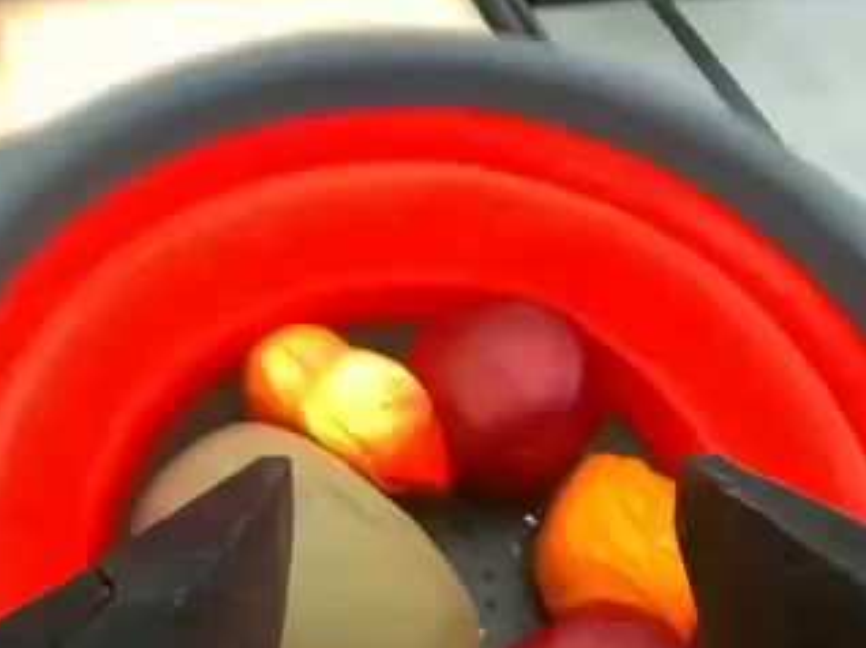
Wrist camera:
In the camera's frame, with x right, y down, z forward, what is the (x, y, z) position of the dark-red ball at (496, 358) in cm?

(2.2, 0.4, 19.5)

